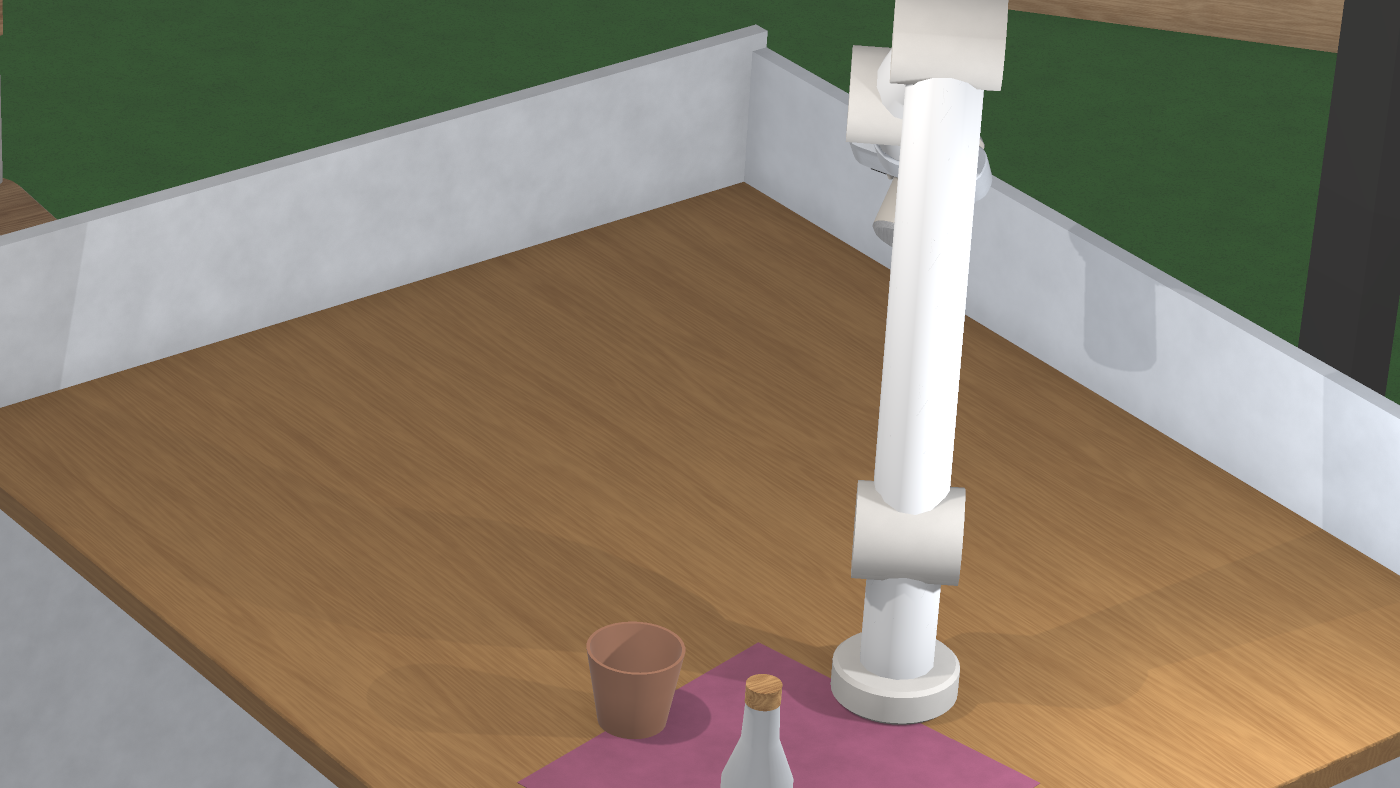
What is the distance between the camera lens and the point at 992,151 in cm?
679.3

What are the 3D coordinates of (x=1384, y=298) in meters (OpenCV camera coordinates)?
(0.917, -0.128, 6.029)

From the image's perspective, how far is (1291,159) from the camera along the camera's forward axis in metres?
6.825

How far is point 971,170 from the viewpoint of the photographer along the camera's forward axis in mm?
3911

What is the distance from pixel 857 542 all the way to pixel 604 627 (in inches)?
9.57

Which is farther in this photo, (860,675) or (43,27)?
(43,27)

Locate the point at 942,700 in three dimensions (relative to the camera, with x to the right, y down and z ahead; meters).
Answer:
(0.219, 0.277, 4.066)

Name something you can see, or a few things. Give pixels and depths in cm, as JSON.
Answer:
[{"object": "cup", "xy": [634, 677], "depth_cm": 397.3}]

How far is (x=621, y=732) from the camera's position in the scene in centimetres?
401.6

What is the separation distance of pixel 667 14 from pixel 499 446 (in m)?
2.784

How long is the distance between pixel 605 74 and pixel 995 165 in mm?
2004

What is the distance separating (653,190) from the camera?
4936 mm

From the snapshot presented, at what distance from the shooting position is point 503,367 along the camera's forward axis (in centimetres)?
461.2

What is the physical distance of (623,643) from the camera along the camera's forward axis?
4.049 m

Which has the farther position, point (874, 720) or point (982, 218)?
point (982, 218)

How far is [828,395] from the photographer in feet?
15.084

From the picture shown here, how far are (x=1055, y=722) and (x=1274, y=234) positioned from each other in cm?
262.4

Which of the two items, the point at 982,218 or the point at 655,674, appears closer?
the point at 655,674
